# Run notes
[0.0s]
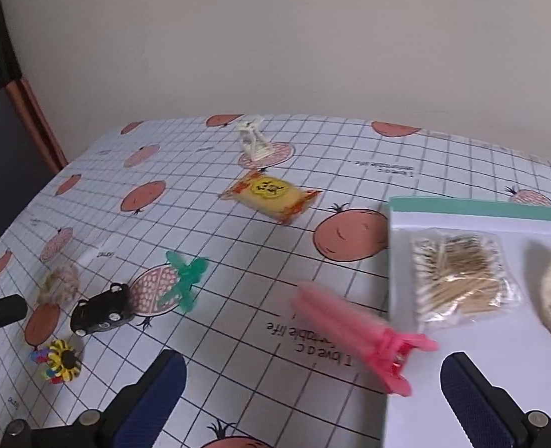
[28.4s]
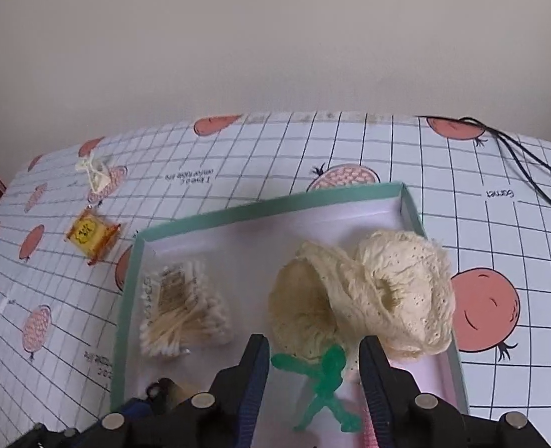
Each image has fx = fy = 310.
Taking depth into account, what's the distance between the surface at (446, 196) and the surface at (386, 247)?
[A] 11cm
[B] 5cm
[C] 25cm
A
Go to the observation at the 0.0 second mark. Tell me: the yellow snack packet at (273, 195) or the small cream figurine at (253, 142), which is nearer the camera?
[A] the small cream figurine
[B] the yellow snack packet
B
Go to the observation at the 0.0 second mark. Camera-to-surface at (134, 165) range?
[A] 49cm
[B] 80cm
A
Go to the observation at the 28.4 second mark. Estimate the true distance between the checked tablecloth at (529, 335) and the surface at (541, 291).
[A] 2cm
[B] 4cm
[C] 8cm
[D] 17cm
B
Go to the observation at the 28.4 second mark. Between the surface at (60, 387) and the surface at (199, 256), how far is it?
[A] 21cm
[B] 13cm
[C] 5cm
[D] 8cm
A
